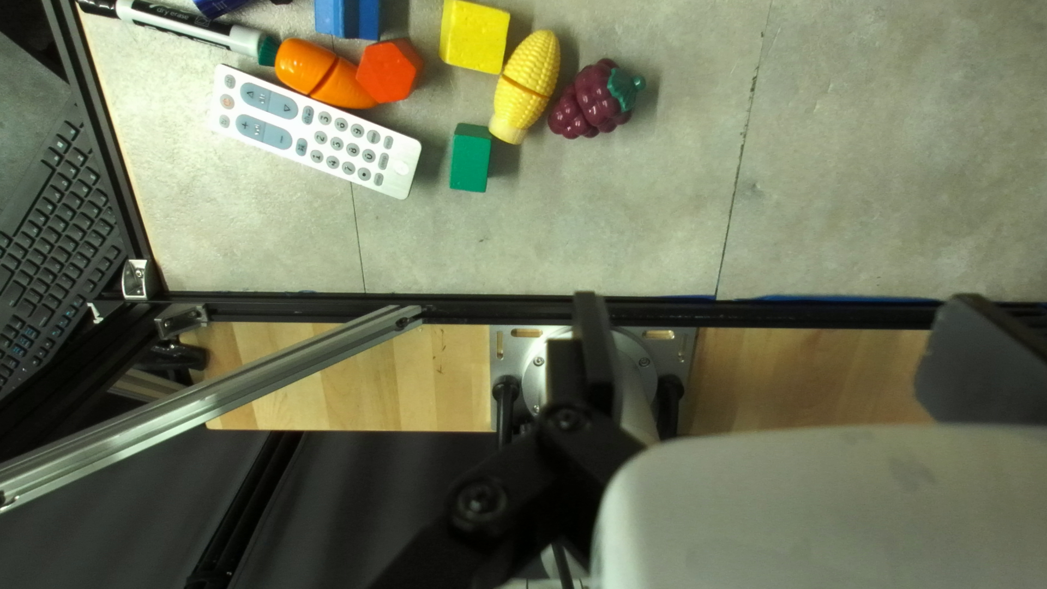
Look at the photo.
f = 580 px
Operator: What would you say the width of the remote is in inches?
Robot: Approximately 1.9 inches
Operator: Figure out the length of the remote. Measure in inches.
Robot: Approximately 5.9 inches
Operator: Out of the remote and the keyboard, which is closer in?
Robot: The remote
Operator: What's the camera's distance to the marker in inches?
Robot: Approximately 15.5 inches
